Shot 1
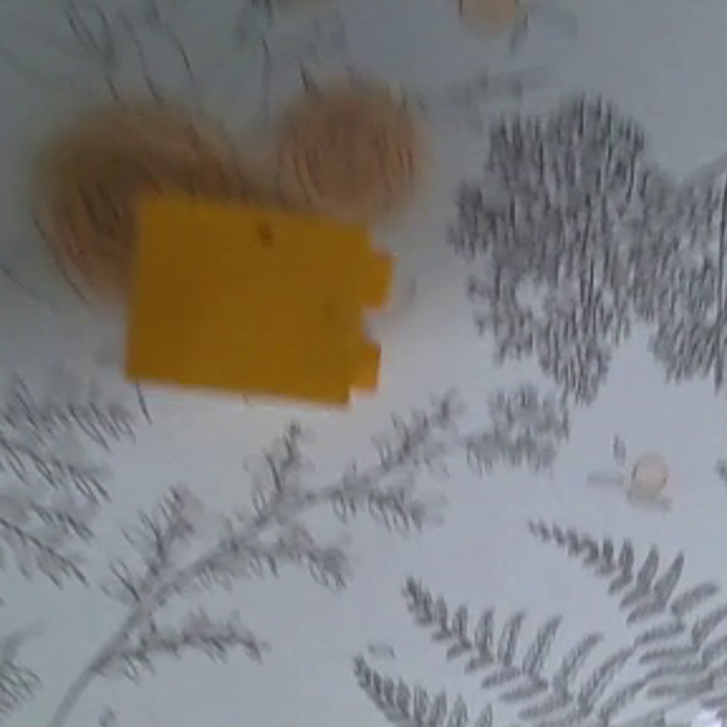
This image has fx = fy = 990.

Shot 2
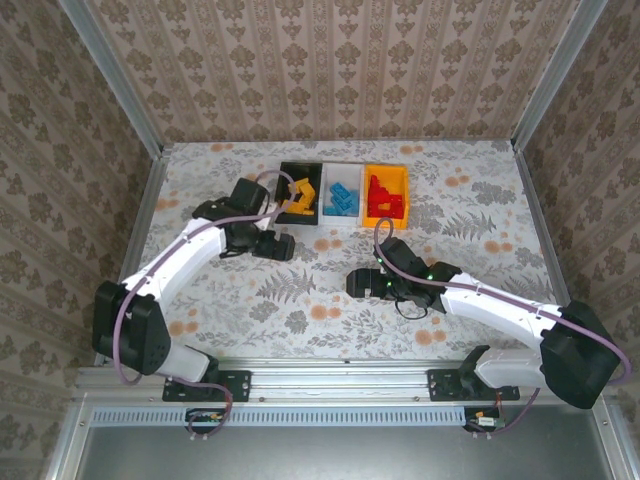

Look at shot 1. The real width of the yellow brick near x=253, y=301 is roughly 39mm.
